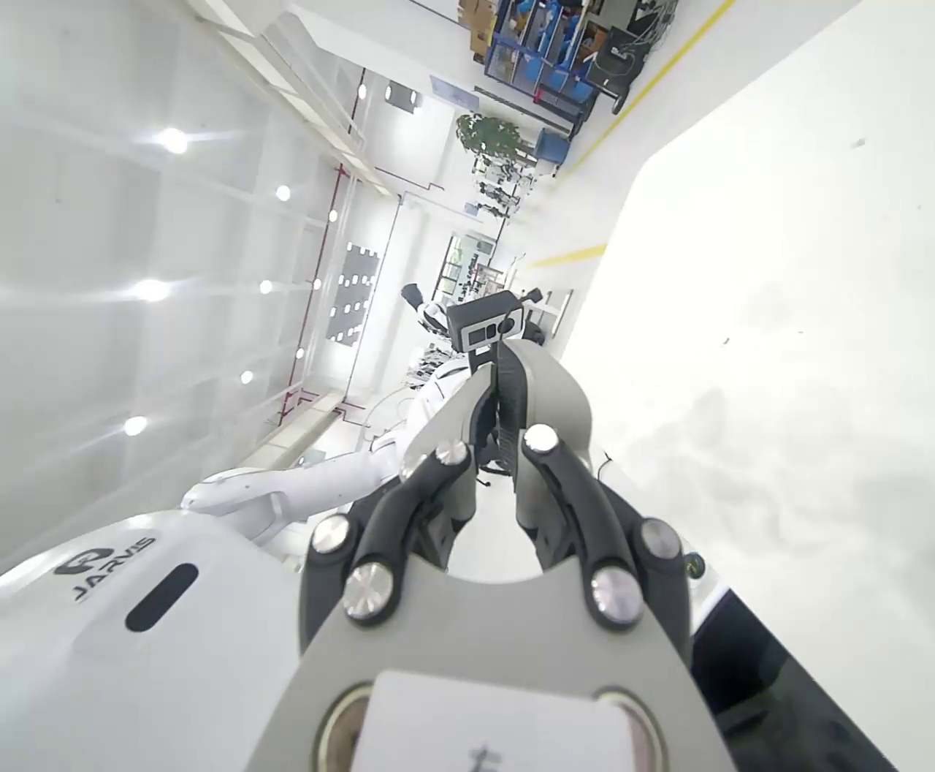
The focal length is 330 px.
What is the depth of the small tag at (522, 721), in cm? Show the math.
True size ≈ 3.6 cm
Endpoints: (364, 721), (627, 721)
Size in pixels = 627 - 364 = 263 px
Depth = focal length · true size / size in pixels = 330 · 3.6 / 263 = 4.5 cm
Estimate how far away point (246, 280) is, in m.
5.792
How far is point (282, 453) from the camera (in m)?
6.696
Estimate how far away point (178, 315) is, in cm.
480.4
